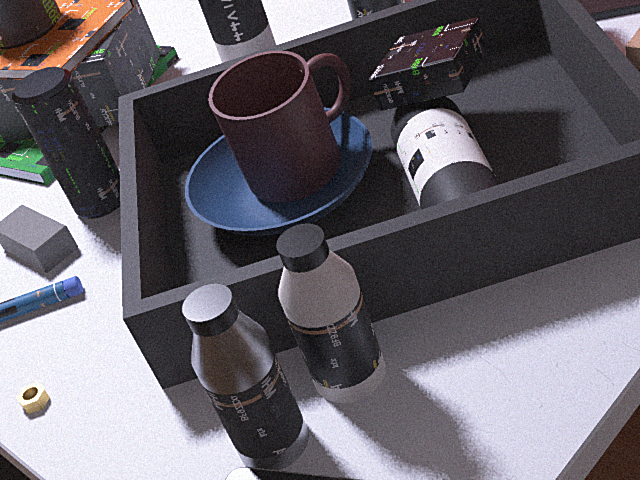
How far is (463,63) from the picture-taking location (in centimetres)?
77.4

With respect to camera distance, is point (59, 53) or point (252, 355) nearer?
point (252, 355)

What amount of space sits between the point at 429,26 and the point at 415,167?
20.4cm

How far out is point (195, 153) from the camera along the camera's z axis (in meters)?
0.936

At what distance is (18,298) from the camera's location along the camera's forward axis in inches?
32.30

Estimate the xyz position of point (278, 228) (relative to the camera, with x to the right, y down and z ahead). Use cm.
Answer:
(-3.2, -0.9, 76.7)

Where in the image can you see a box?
(429, 64)

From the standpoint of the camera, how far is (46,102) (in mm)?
821

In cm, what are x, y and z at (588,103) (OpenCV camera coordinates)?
(22.5, -11.4, 83.4)

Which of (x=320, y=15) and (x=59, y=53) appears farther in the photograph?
(x=320, y=15)

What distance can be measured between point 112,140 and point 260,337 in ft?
1.546

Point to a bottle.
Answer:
[328, 317]

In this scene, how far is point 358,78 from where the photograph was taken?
92.0 centimetres

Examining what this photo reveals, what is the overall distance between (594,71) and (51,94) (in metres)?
0.440

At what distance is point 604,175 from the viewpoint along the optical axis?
26.25 inches

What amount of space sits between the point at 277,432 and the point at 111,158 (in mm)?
370

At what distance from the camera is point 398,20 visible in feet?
2.920

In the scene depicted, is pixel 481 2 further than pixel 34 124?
Yes

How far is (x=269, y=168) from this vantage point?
2.620 ft
